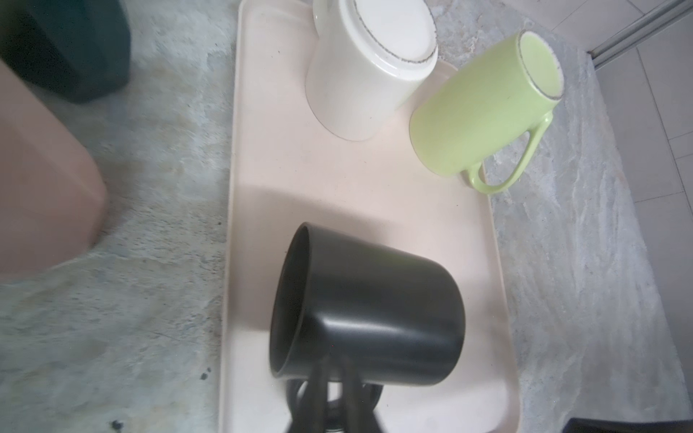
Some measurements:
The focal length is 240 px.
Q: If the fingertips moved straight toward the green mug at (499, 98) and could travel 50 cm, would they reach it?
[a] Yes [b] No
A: a
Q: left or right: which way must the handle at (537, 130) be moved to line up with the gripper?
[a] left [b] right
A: a
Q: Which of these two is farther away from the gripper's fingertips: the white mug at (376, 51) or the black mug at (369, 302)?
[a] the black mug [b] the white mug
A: b
